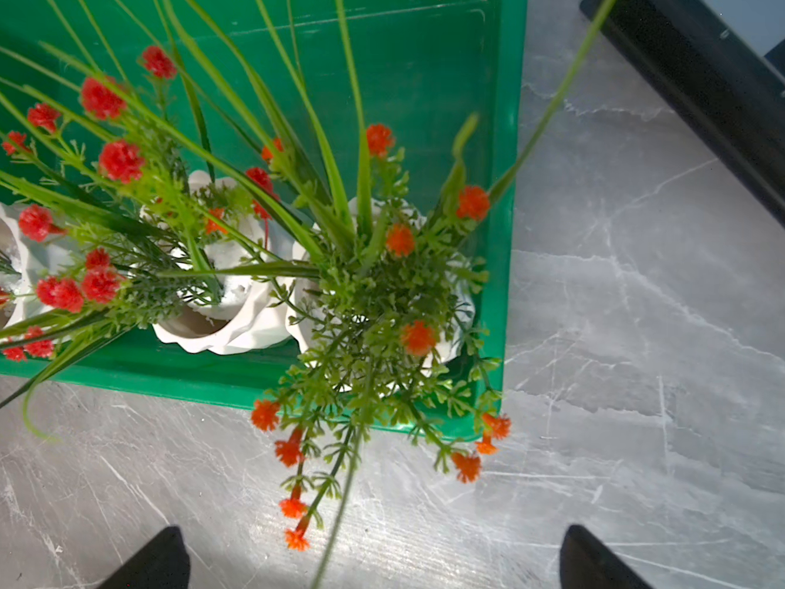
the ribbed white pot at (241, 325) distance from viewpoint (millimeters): 191
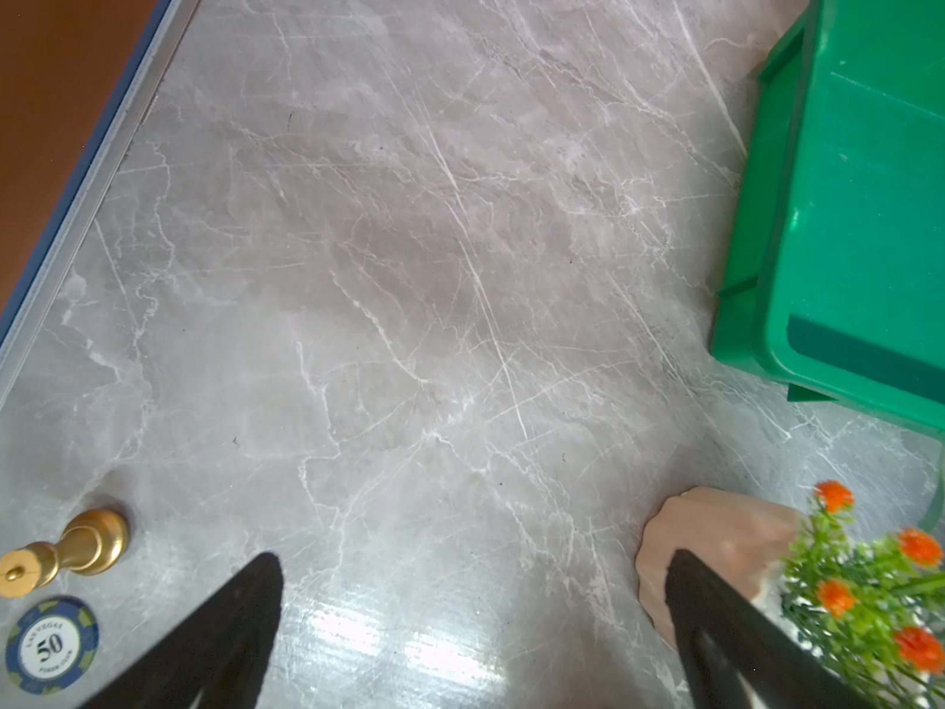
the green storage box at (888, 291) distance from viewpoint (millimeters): 268
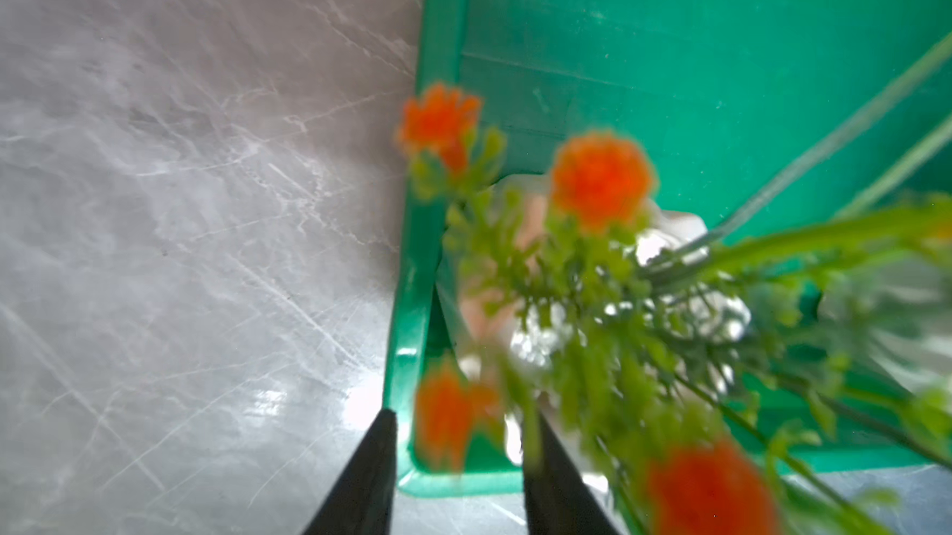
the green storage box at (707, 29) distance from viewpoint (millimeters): 177
